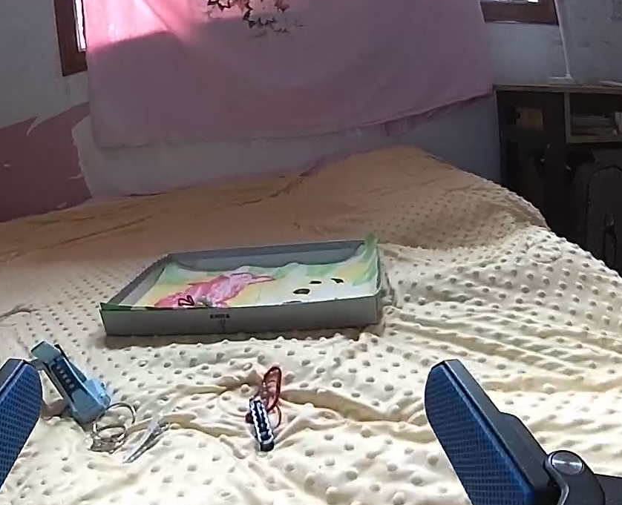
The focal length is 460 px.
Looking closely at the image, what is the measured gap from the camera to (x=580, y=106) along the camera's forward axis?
1.05 metres

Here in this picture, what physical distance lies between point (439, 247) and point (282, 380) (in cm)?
48.2

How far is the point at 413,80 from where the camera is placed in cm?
134.2

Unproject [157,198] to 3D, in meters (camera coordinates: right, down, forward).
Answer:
(-0.491, -0.175, 1.404)

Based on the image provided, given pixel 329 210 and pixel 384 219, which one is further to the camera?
pixel 329 210

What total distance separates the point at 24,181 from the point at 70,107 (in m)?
0.35

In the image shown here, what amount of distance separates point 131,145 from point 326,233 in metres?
0.82

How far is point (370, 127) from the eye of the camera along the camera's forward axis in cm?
141.6

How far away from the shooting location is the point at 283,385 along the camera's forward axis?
1.334 feet

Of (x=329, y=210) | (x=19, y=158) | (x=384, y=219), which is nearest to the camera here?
(x=384, y=219)

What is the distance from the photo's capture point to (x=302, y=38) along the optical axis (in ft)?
4.34

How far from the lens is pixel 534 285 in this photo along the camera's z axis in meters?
0.51

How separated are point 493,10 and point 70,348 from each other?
5.088 feet

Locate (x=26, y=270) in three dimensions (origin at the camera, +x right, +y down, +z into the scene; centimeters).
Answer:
(-57.9, 4.2, 80.5)

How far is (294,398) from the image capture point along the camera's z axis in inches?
15.62

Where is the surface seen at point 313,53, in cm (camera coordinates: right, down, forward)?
(2.5, -62.0, 133.3)

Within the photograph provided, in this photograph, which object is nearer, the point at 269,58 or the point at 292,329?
the point at 292,329

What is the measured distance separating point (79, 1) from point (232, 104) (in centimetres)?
69.4

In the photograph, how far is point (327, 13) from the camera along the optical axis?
1297 millimetres

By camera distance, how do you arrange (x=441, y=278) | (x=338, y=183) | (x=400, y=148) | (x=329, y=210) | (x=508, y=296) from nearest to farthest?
(x=508, y=296)
(x=441, y=278)
(x=329, y=210)
(x=338, y=183)
(x=400, y=148)

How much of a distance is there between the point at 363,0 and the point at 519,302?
1156 millimetres

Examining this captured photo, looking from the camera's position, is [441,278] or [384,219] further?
[384,219]

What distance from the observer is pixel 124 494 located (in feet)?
0.87
